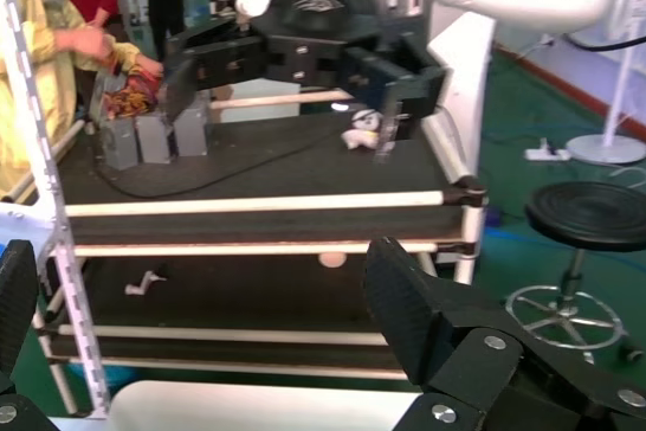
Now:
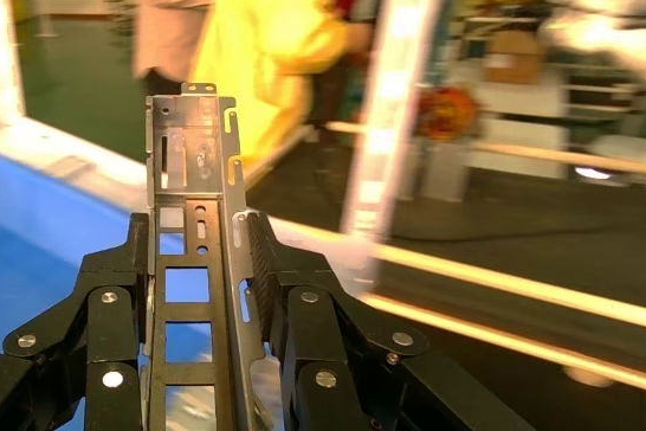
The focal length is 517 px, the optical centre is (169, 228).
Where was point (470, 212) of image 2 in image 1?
[214, 160]
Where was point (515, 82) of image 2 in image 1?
hidden
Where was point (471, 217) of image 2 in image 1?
[215, 163]
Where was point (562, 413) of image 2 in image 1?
[321, 294]
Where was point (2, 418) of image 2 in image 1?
on the gripper
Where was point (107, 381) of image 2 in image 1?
on the gripper
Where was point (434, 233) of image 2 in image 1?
[190, 183]
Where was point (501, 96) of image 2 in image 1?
hidden
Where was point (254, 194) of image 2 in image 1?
hidden
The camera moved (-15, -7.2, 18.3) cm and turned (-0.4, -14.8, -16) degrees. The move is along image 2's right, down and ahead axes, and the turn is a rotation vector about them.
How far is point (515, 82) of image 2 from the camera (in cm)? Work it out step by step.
Same point in image 1: hidden, so can't triangulate
Estimated depth ≈ 289.1 cm
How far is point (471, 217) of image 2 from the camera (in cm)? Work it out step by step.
Same point in image 1: (215, 163)
Lens distortion: small
Corrected for the turn = (215, 163) rotated by (0.4, 14.8, 16) degrees = (373, 191)
Shift in x = 373 − 471 = -98 px
Pixels from centre = 373 − 169 = 204 px
Depth = (focal length × move right − pixels from centre × move ahead) / shift = (517 × (-15) − 204 × 18.3) / (-98) = (-7755 − 3733.2) / (-98) = -11488.2 / (-98) = 117.2 cm
